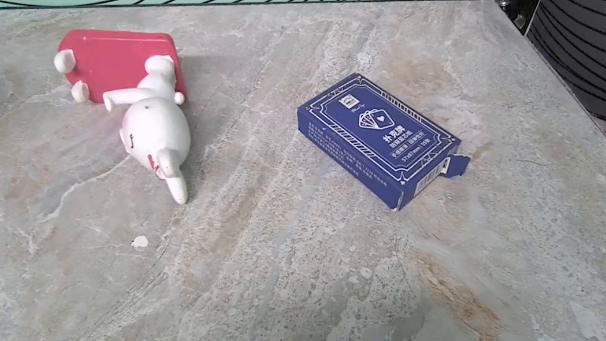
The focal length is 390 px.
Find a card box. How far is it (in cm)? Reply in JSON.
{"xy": [378, 137], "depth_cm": 25.3}
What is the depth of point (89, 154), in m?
0.26
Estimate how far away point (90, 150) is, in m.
0.26
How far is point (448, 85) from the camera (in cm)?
32.4
